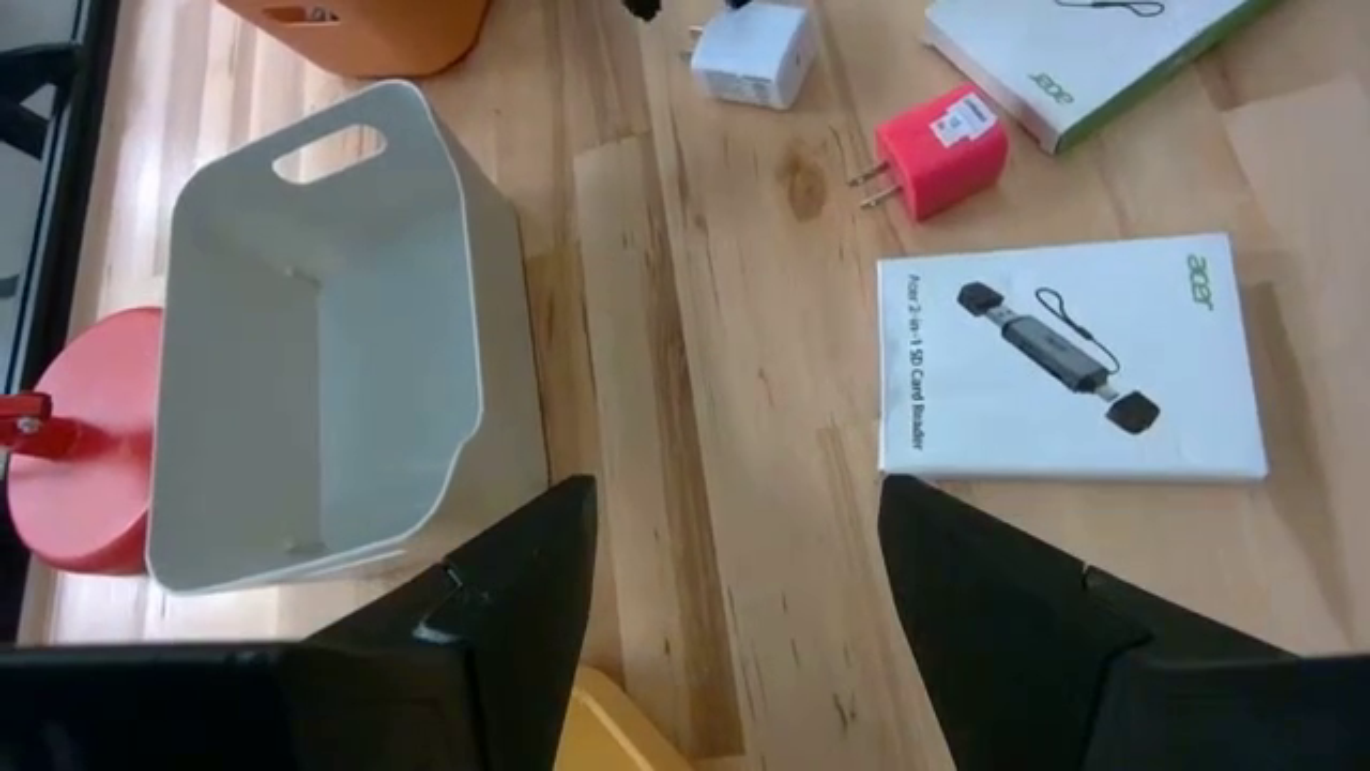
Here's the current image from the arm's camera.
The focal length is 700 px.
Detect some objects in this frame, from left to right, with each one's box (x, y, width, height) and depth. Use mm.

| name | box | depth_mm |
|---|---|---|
| white charger plug | [689, 2, 127, 107] | 310 |
| red charger plug | [848, 84, 160, 137] | 257 |

